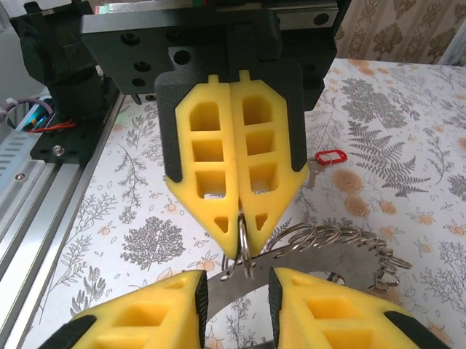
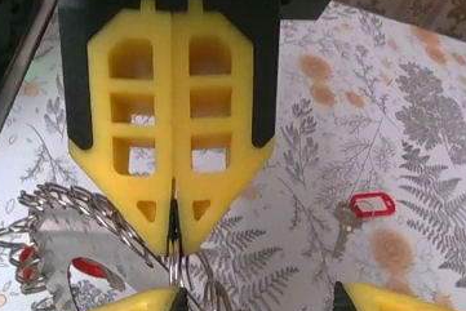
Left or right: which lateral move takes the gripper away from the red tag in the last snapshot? left
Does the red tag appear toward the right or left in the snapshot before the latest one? right
